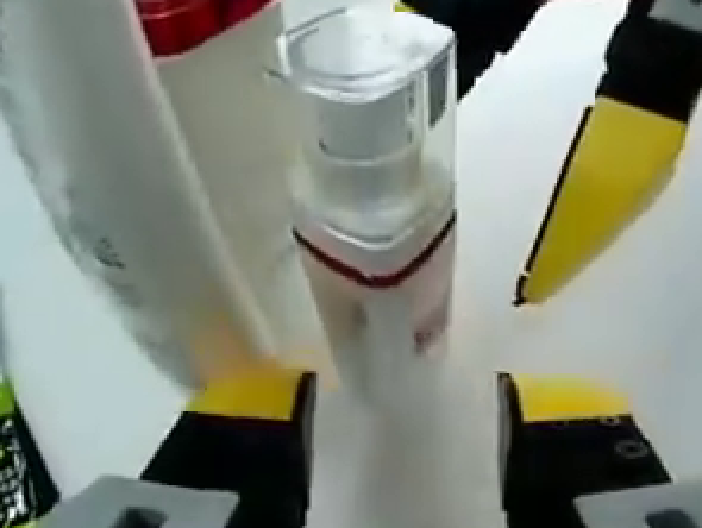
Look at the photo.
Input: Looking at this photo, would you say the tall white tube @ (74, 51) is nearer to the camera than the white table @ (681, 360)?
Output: Yep.
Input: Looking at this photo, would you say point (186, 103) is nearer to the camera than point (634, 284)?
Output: Yep.
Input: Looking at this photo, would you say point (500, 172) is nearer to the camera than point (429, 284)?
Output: Nope.
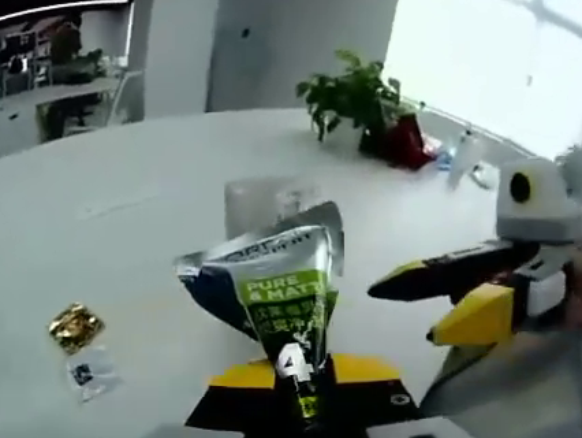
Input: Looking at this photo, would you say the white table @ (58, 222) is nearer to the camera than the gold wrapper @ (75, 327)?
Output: Nope.
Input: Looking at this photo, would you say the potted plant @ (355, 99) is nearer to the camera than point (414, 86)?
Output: Yep.
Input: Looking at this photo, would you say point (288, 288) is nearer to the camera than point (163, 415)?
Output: Yep.
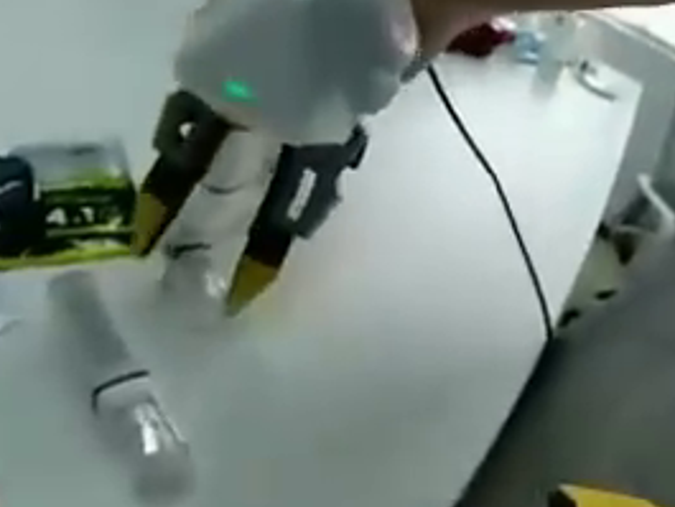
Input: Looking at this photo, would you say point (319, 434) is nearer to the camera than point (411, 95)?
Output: Yep.
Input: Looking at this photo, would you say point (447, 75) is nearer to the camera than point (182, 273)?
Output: Nope.
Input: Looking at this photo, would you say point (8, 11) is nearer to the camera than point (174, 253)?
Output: Nope.
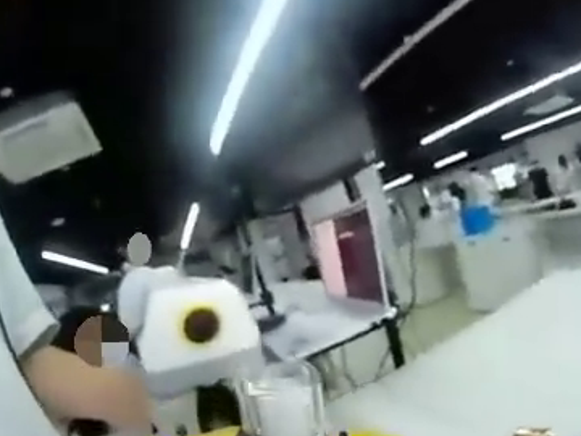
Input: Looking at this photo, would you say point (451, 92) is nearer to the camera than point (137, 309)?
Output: Nope.
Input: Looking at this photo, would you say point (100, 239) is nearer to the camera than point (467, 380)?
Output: Nope.
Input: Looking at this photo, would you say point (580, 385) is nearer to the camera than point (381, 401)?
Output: Yep.
